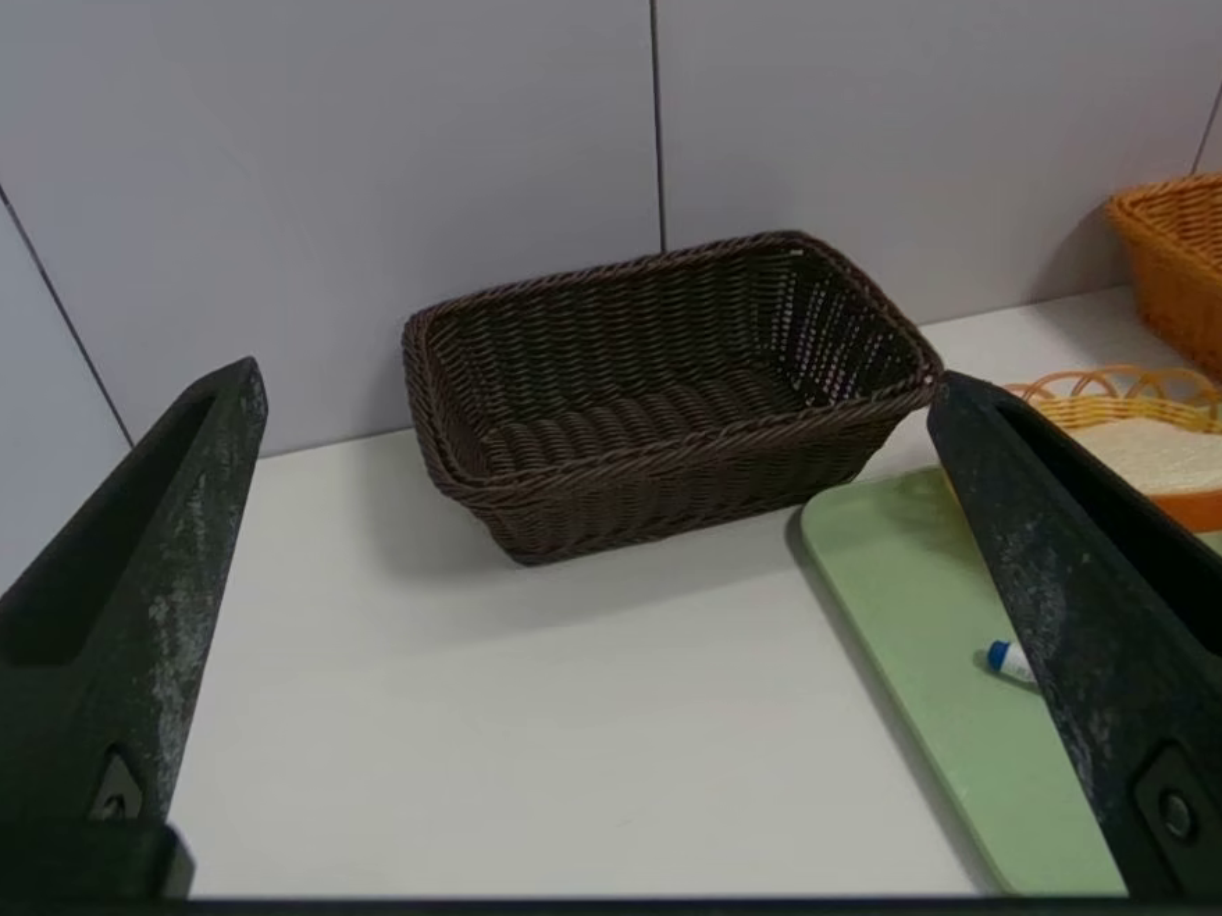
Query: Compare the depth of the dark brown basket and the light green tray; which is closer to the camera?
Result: the light green tray
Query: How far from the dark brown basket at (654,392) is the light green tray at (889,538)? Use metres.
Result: 0.199 meters
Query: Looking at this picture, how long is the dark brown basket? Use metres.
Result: 0.291 meters
